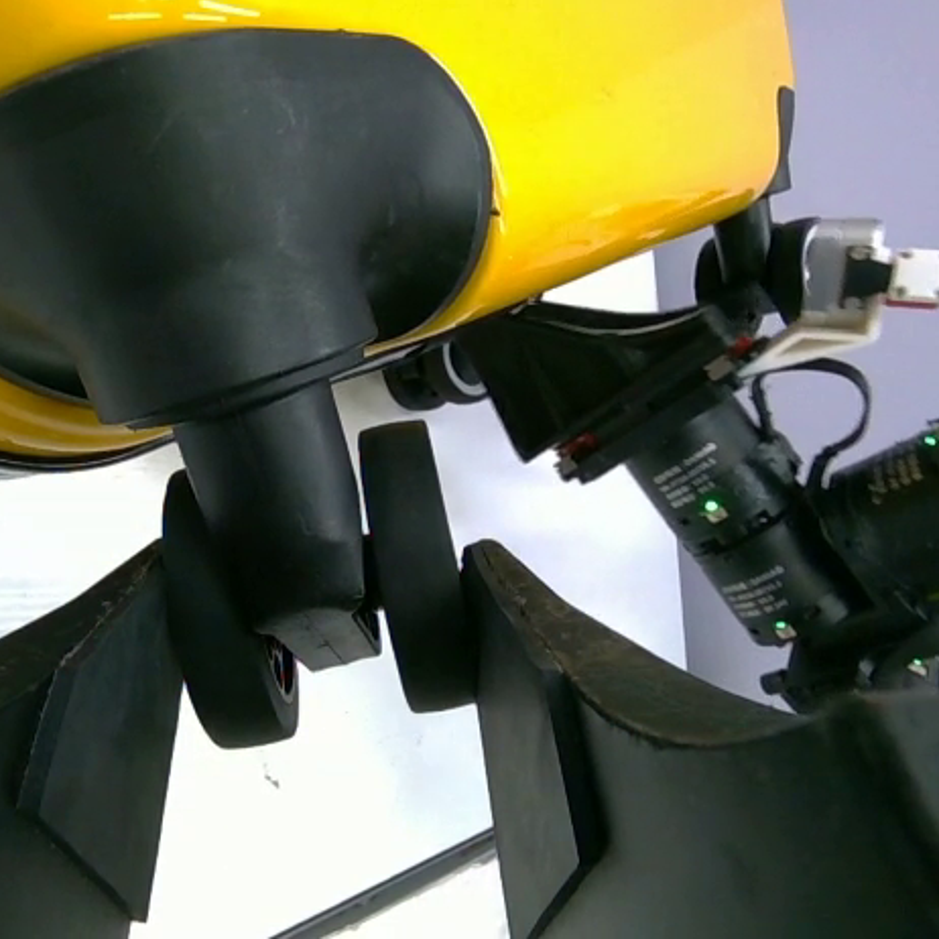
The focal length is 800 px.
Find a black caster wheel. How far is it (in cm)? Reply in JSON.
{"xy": [242, 675], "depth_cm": 12.1}
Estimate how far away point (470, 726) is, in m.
0.504
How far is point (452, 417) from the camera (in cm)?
52.4
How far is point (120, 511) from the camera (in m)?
0.337
